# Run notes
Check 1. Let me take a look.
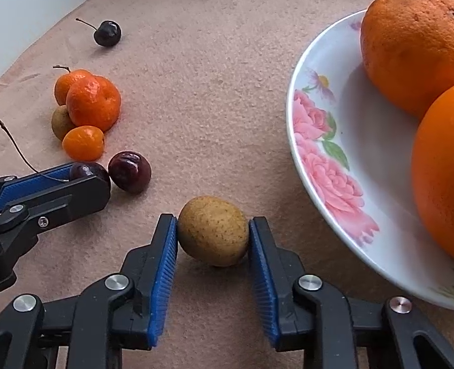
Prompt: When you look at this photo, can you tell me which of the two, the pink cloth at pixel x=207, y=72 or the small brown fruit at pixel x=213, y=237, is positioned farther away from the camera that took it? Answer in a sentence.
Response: The pink cloth sits farther back.

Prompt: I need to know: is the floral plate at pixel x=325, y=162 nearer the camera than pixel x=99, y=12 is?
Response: yep

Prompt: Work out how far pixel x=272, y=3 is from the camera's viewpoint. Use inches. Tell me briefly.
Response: About 9.2 inches from the camera.

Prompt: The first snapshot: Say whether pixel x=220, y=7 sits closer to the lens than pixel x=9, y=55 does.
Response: yep

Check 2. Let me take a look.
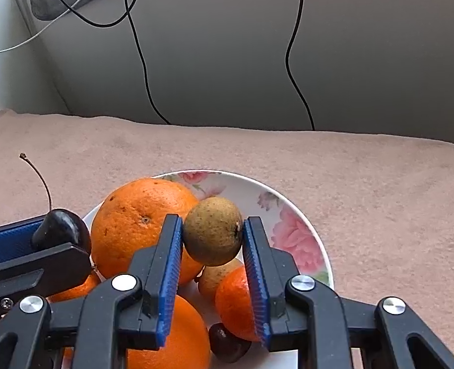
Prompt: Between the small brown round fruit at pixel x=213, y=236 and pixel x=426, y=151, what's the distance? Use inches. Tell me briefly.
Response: Just about 8.6 inches.

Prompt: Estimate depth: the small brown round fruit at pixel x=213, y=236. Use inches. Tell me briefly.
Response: 4.5 inches, roughly.

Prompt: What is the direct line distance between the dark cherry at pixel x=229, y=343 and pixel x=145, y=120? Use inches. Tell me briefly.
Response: Approximately 17.7 inches.

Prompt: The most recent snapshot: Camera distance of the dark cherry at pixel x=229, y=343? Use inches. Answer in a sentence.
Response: I'd say 5.8 inches.

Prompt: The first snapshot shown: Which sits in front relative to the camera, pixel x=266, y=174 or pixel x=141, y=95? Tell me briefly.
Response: Looks like pixel x=266, y=174.

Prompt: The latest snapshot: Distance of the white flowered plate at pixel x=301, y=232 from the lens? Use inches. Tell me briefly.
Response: 6.9 inches from the camera.

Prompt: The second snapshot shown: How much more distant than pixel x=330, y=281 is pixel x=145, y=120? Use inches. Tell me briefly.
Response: 14.6 inches farther.

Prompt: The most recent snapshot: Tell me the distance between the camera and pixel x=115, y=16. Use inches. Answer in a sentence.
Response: It's about 14.8 inches away.

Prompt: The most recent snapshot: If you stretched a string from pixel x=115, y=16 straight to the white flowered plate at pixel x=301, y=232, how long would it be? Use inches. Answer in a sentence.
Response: I'd say 15.6 inches.

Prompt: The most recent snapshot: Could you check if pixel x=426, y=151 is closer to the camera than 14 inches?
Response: yep

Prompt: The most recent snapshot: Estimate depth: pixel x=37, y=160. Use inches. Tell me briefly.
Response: 12.5 inches or so.

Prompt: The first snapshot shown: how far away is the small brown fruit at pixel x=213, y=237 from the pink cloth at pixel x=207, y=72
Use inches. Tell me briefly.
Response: Roughly 5.3 inches.

